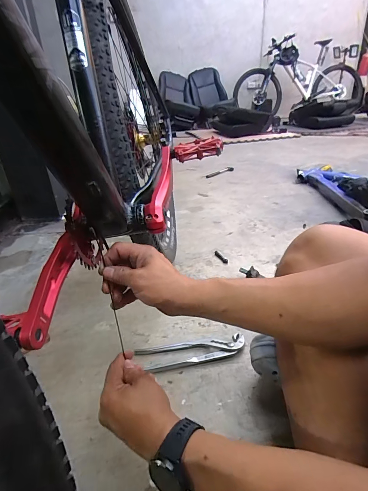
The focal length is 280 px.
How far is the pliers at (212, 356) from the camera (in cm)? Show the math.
Opposite edges: (135, 356), (244, 338)
Physical span across the line of sight ~ 22.4 cm
Apparent span = sqrt((244 - 135)**2 + (356 - 338)**2) = 110 px
Depth = focal length * physical span / apparent span = 280 * 22.4 / 110 = 57.0 cm
